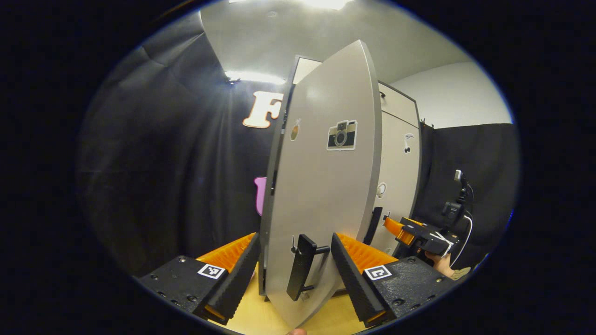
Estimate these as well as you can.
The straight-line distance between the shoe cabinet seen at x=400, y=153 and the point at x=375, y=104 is 35.9 centimeters.
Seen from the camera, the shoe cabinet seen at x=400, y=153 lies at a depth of 38.3 centimeters.
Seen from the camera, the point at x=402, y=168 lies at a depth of 38.6 centimeters.
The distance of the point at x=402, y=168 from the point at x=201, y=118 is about 89.9 centimeters.
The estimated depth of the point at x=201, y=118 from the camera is 59.8 centimeters.
